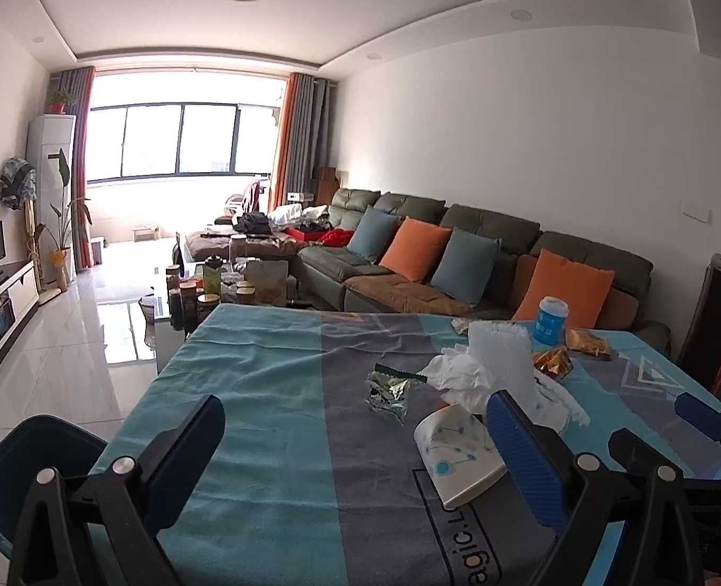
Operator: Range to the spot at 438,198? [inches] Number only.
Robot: 99.0
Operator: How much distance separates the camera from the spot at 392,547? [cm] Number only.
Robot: 17.0
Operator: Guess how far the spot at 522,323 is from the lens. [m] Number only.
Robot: 0.602
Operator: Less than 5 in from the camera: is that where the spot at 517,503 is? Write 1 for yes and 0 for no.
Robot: 0
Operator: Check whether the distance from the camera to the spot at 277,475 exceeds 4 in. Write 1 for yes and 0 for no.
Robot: 1
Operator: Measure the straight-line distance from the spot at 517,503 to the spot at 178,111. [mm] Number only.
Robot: 5431
